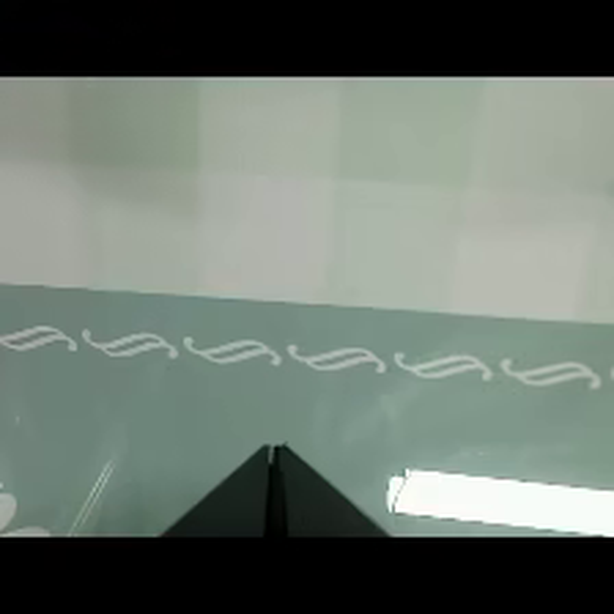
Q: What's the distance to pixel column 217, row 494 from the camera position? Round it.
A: 15 centimeters
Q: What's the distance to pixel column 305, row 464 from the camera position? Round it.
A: 18 centimeters
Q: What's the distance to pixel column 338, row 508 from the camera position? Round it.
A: 14 centimeters
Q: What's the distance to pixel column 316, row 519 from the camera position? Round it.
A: 14 centimeters
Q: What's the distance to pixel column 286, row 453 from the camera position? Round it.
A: 19 centimeters
